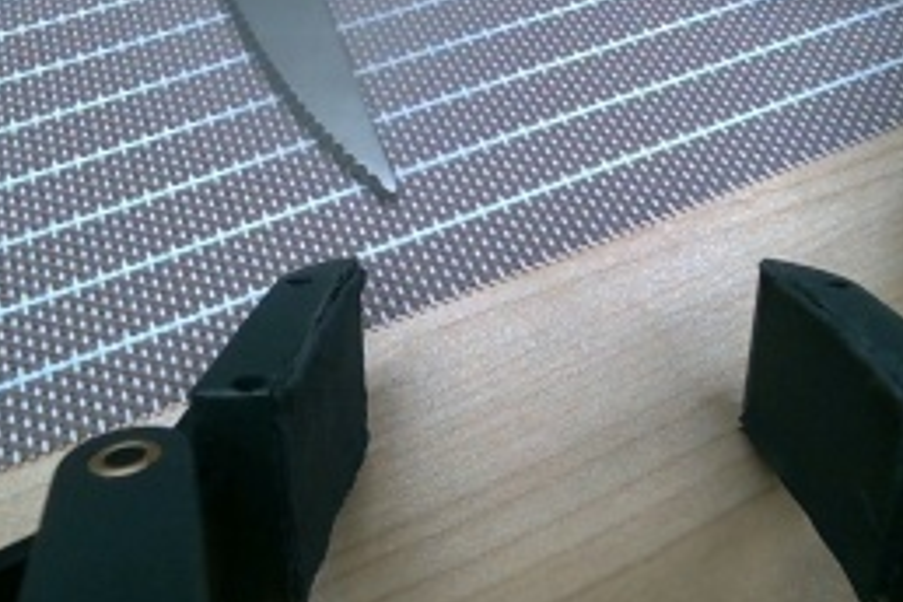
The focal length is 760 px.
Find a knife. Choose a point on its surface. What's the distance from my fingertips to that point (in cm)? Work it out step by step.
Where the fingertips would meet: at (550, 326), depth ≈ 11.4 cm
Knife: at (281, 12), depth ≈ 14.7 cm
Forward = object depth - fingertip depth = 14.7 - 11.4 = 3.3 cm
Right of the fingertips ≈ -4.9 cm
Down from the fingertips ≈ -5.9 cm
Straight-line distance = √(forward² + right² + down²) = √(3.3² + (-4.9)² + (-5.9)²) = 8.3 cm
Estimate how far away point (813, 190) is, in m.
0.128
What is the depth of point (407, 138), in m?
0.132
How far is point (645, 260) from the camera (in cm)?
12.0
